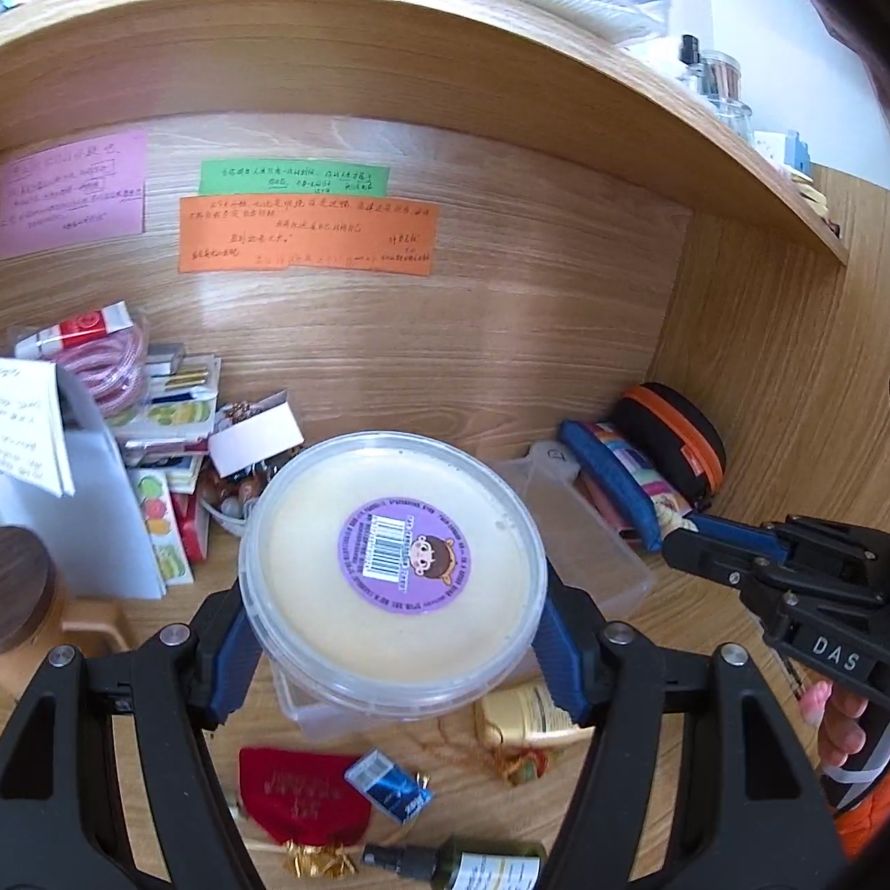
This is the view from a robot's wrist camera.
**Question:** From the camera's point of view, is the red pouch seen at <297, 795> or the purple sticker farther away?
**Answer:** the red pouch

**Question:** the purple sticker how wide
[cm] Write numbers in words.
**Answer:** three centimetres

